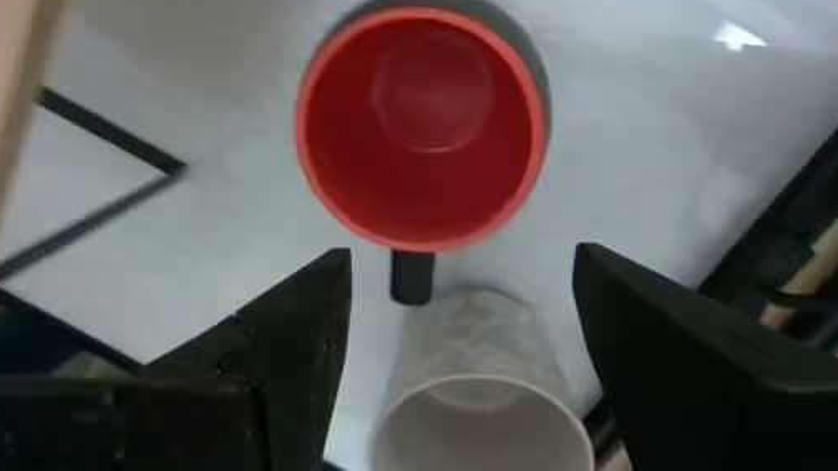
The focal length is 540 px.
Operator: teleop check: sideways distance from claw to the pale mug at pixel 478,397? Use a full sentence.
Robot: Centering the tool tip on the pale mug at pixel 478,397 calls for a sideways translation of 31 millimeters to the right.
Operator: how far do the fingers have to go forward to get to the pale mug at pixel 478,397
Use a full sentence.
Robot: The approach-axis offset between the TCP and the pale mug at pixel 478,397 is 149 millimeters.
